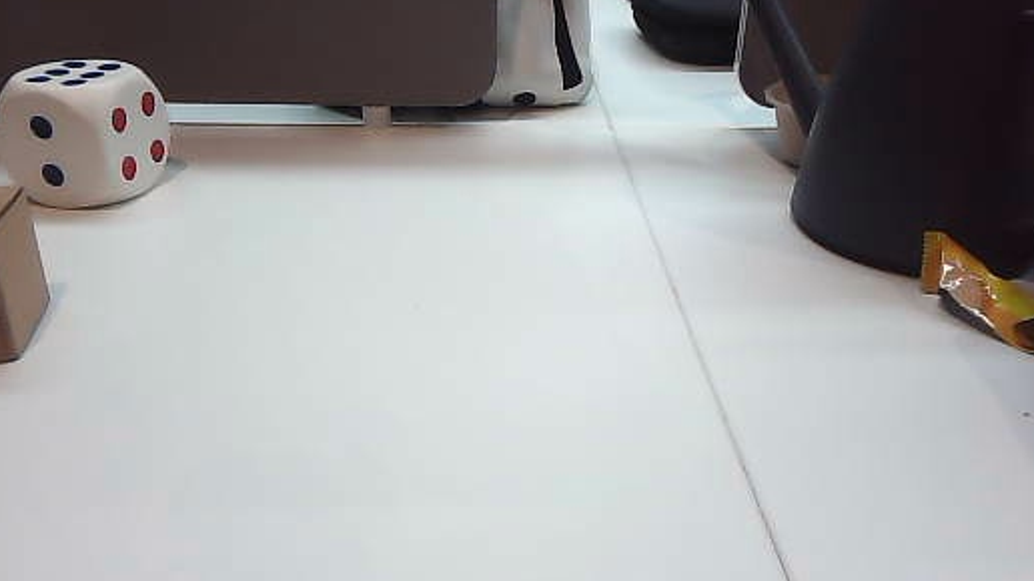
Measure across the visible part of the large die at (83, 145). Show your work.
Real size ≈ 10.0 cm
Edges: (73, 61), (91, 204)
Size in the image = √((91 - 73)² + (204 - 61)²) = 144 px
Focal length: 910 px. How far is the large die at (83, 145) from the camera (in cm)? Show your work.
Distance from the camera = focal length · real size / size in the image = 910 · 10.0 / 144 = 63.2 cm
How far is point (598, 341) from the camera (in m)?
0.466
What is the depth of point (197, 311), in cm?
48.7
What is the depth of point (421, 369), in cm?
44.0
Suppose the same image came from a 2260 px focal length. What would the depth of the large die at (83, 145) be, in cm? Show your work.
Distance from the camera = focal length · real size / size in the image = 2260 · 10.0 / 144 = 156.9 cm
